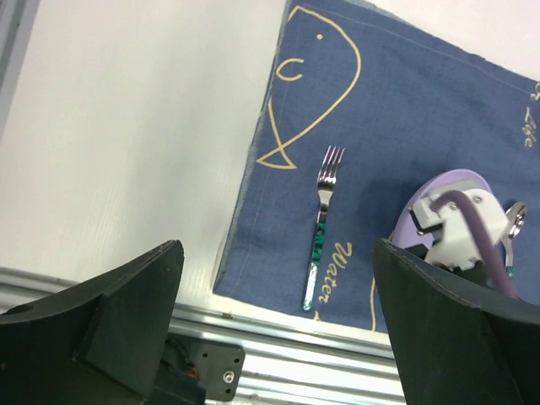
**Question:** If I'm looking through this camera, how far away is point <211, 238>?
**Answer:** Approximately 40.6 centimetres

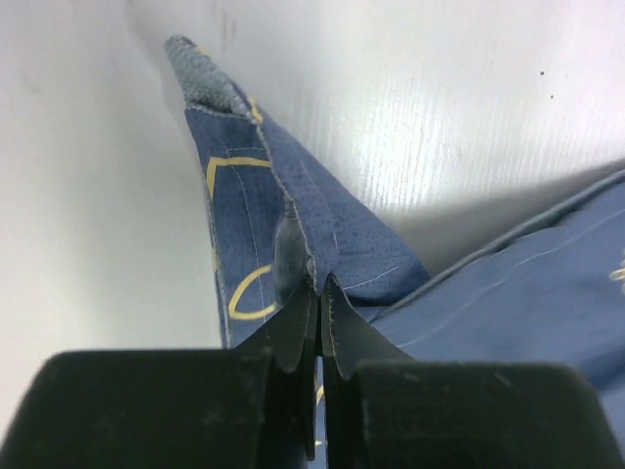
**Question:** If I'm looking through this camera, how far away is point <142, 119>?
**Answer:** Approximately 16.3 centimetres

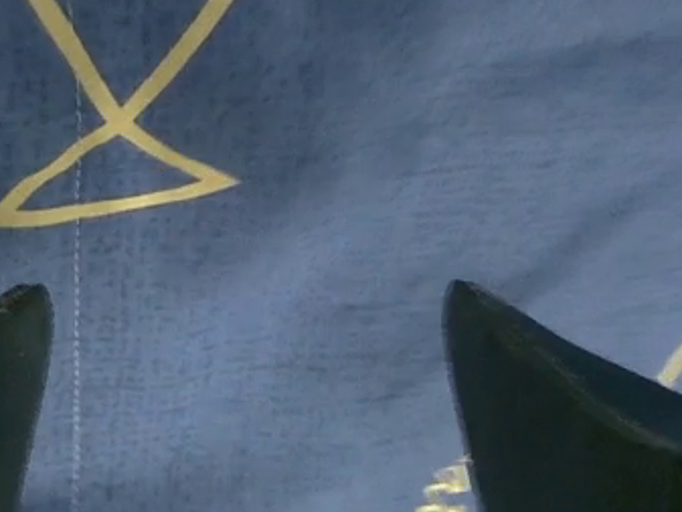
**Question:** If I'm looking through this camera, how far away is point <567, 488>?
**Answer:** Approximately 9.7 centimetres

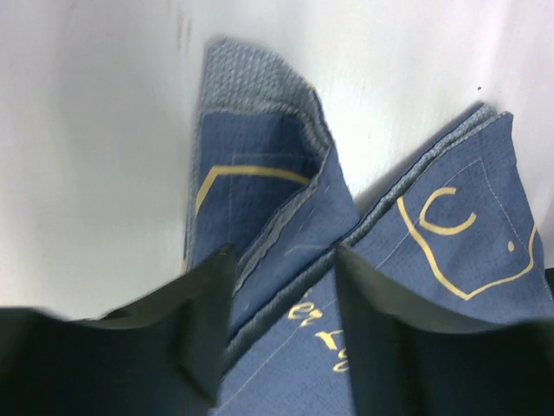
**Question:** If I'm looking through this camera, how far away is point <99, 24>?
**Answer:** Approximately 12.4 centimetres

